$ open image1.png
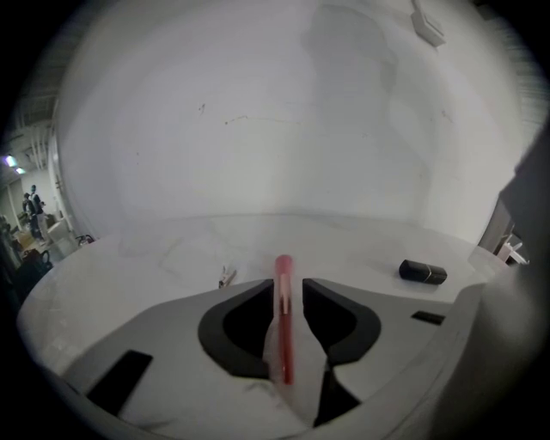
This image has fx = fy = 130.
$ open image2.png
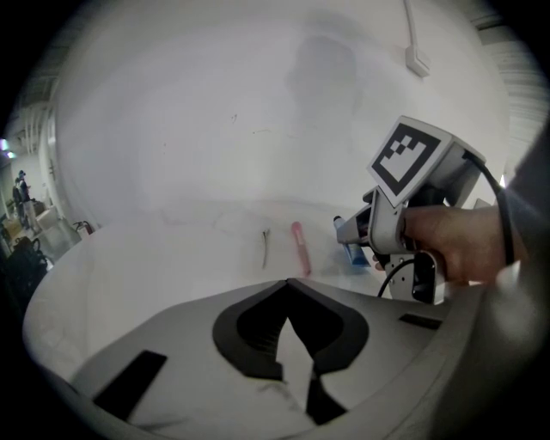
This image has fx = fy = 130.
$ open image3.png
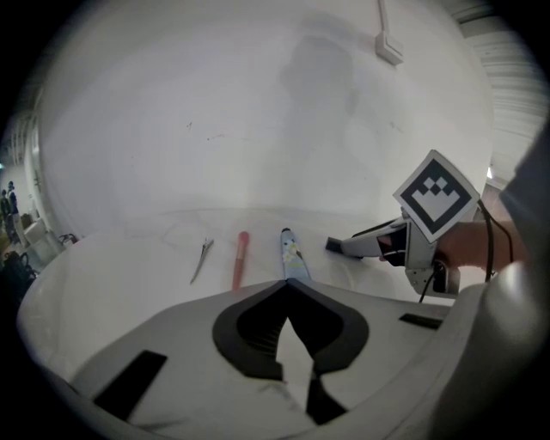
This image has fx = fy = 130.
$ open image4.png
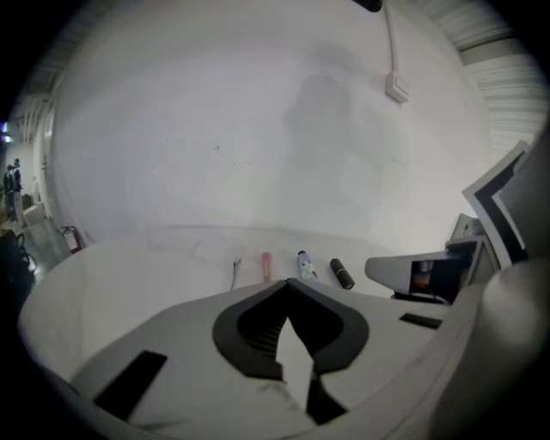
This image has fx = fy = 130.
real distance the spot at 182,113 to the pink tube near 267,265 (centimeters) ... 47.3
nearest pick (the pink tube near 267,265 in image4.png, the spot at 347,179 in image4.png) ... pink tube near 267,265 in image4.png
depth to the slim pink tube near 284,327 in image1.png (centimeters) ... 8.1
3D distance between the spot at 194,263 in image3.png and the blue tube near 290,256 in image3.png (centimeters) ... 14.1
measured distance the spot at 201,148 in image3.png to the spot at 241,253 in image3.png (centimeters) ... 27.8
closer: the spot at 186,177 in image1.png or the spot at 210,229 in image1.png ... spot at 210,229 in image1.png
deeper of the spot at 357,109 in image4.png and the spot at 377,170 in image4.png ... spot at 377,170 in image4.png
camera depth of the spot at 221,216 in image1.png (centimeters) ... 24.4
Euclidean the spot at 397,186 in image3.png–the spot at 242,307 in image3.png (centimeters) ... 53.7
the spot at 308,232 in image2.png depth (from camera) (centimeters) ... 24.2
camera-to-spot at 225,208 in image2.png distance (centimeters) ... 28.5
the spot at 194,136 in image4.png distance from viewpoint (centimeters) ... 28.9
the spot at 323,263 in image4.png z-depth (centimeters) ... 28.4
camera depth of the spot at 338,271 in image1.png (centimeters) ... 13.3
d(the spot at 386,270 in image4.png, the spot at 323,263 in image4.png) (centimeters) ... 20.5
